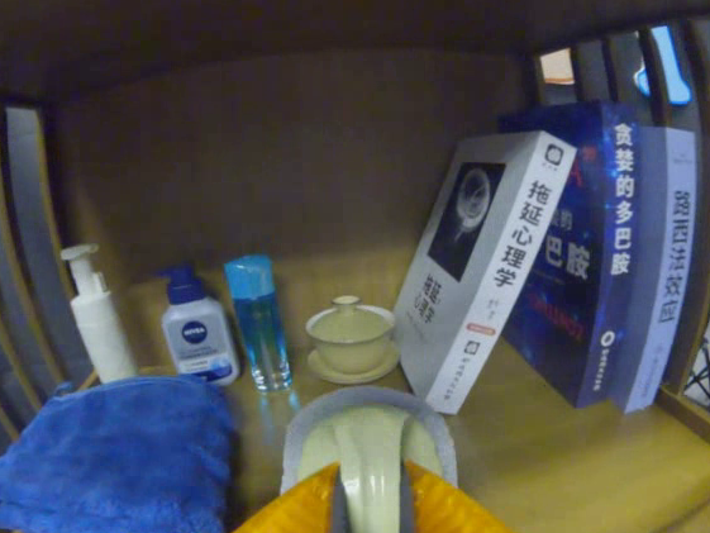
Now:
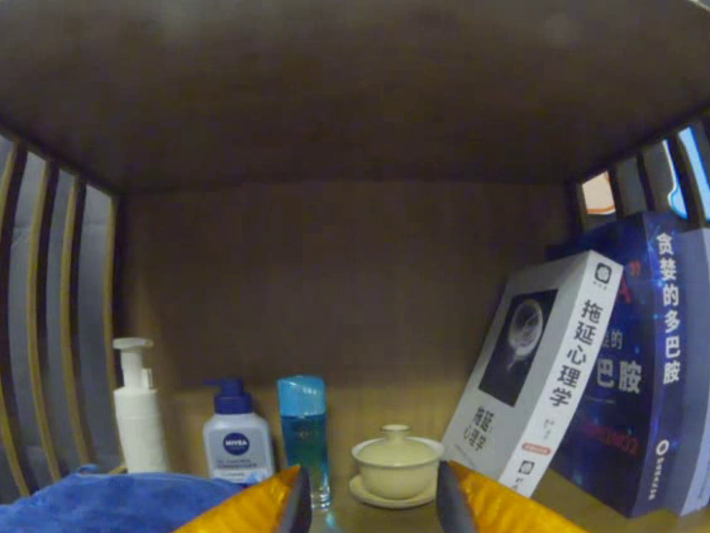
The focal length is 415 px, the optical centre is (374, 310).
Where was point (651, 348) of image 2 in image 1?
[600, 237]
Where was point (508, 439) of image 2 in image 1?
[454, 316]
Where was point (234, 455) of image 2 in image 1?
[194, 343]
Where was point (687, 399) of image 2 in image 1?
[636, 293]
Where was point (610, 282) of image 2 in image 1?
[561, 165]
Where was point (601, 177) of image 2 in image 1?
[562, 53]
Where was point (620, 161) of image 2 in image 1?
[584, 42]
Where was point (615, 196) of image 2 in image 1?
[575, 74]
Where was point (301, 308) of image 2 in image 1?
[242, 185]
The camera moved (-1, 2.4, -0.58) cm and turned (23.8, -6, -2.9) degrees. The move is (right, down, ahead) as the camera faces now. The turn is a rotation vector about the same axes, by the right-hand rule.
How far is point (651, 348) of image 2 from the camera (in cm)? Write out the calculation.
Match in image 1: (600, 237)
Lens distortion: too large to triangulate
Depth by eye ≈ 24.5 cm
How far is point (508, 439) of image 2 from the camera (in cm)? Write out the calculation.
Match in image 1: (454, 316)
Lens distortion: too large to triangulate
Depth by eye ≈ 28.1 cm
